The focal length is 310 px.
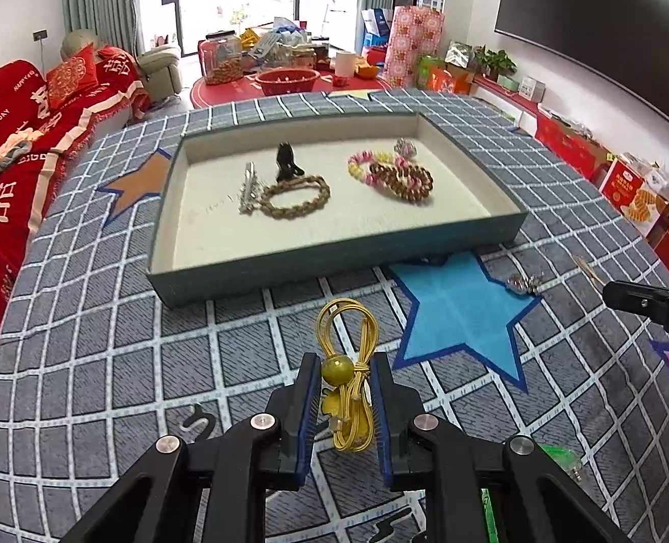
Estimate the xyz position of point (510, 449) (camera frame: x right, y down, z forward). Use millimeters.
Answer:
(43, 43, 58)

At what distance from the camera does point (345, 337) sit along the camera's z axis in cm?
18.5

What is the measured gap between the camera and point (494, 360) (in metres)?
0.175

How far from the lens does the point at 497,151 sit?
1.234 feet

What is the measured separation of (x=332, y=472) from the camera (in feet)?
0.434

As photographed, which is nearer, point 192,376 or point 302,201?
point 192,376

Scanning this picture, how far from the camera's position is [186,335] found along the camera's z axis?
0.592ft

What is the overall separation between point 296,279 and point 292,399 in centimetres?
12.4

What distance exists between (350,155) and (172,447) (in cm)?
31.9

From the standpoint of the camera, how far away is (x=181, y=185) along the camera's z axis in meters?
0.278

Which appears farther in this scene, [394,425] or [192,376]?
[192,376]

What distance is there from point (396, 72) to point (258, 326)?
106.12 inches

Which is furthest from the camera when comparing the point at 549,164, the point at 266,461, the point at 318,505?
the point at 549,164

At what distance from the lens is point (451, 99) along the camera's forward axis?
52.3 centimetres

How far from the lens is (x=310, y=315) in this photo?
0.636 ft

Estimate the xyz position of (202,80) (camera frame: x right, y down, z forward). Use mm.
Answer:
(-548, -789, 1039)

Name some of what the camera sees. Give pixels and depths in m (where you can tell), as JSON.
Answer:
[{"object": "cluttered red table", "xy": [228, 93], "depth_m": 0.879}, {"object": "yellow hair tie", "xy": [349, 326]}, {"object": "silver clip", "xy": [249, 194], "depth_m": 0.263}, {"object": "braided bracelet", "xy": [297, 196]}, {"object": "teal tray", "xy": [338, 262], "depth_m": 0.205}, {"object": "small ring", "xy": [404, 146]}]

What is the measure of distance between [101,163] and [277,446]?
0.474 m
